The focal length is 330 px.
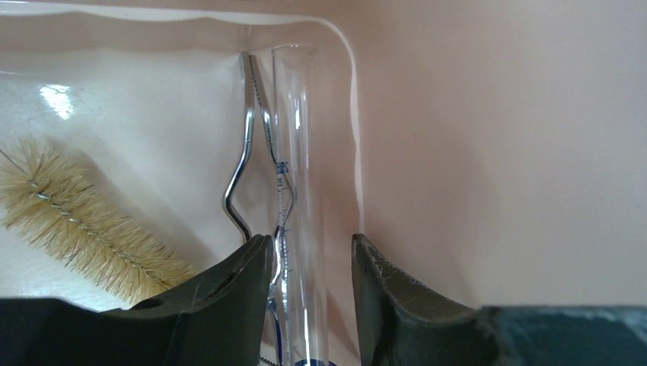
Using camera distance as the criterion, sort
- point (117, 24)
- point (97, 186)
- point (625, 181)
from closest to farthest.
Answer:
point (117, 24), point (97, 186), point (625, 181)

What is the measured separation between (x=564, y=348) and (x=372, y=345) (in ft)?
0.201

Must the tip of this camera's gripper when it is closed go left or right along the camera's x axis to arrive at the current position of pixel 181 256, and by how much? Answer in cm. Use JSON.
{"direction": "left", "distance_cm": 5.8}

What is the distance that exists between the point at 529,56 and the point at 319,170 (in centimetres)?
12.8

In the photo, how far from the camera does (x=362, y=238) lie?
0.442 ft

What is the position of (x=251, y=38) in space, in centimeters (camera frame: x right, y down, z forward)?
(-3.1, -6.0, 13.3)

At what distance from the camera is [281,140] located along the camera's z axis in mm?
154

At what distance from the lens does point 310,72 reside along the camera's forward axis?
145mm

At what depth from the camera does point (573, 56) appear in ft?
0.578

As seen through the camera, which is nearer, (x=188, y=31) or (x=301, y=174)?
(x=188, y=31)

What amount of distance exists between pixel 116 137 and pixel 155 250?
4.9 centimetres

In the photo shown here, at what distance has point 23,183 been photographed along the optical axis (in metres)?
0.115

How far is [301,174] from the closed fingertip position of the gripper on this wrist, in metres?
0.033

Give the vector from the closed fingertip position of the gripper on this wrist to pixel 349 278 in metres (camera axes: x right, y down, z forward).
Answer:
(0.018, 0.021, 0.016)

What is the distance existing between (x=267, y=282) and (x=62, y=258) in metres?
0.080

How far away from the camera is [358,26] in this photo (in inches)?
4.93

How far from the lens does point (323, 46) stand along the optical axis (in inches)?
5.33

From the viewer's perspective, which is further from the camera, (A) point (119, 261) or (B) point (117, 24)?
(A) point (119, 261)

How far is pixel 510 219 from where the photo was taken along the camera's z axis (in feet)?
0.648

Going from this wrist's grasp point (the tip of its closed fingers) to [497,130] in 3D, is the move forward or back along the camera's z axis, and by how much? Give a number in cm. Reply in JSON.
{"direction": "forward", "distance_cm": 2.8}

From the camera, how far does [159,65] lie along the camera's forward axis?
0.128 meters

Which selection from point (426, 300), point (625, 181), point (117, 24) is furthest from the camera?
point (625, 181)

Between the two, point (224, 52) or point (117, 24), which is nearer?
point (117, 24)

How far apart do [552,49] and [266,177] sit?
0.168 metres

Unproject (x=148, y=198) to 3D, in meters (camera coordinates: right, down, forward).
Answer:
(-0.075, 0.005, 0.136)

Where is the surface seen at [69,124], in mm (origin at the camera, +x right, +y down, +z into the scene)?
(-95, -23, 119)

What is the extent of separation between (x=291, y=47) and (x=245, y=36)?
2.0 cm
